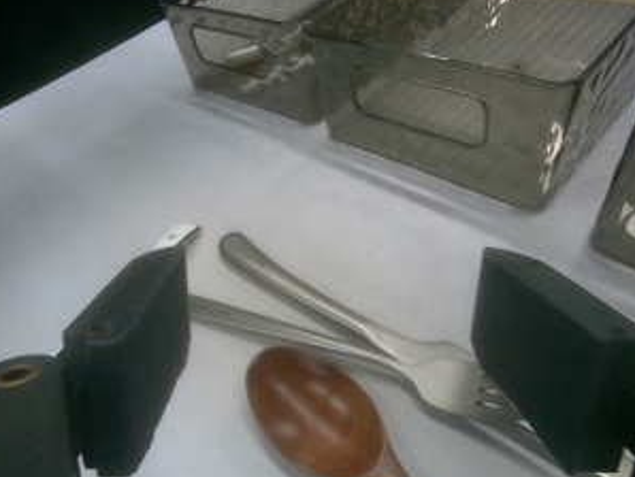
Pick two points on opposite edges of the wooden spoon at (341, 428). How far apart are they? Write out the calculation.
Real size ≈ 3.6 cm
Edge pixels: (301, 469), (369, 401)
Size in the image = sqrt((369 - 301)^2 + (469 - 401)^2) = 96 px
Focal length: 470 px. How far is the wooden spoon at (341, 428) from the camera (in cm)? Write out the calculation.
Depth = focal length * real size / size in the image = 470 * 3.6 / 96 = 17.6 cm
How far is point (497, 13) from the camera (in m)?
0.392
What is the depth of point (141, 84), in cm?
44.7
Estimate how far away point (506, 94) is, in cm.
20.8
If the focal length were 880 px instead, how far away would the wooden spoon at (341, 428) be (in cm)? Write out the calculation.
Depth = focal length * real size / size in the image = 880 * 3.6 / 96 = 33.0 cm
